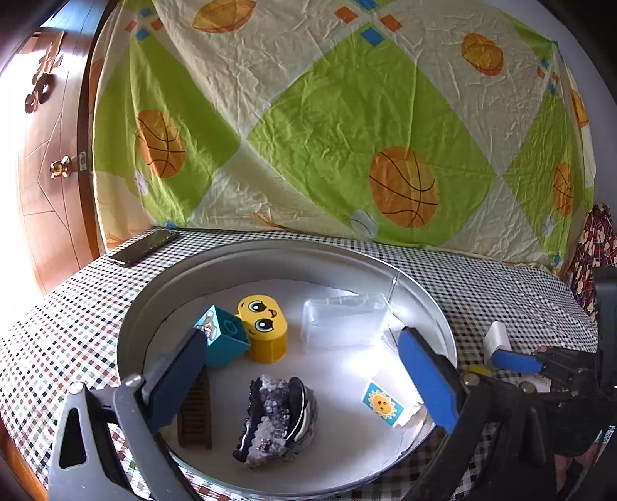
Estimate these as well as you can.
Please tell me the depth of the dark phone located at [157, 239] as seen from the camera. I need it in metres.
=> approximately 0.427 m
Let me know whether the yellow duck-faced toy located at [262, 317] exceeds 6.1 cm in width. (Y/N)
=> N
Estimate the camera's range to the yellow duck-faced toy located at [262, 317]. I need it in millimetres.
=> approximately 204 mm
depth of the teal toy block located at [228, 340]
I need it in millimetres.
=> approximately 161 mm
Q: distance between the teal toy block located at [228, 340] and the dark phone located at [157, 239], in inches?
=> approximately 15.0 in
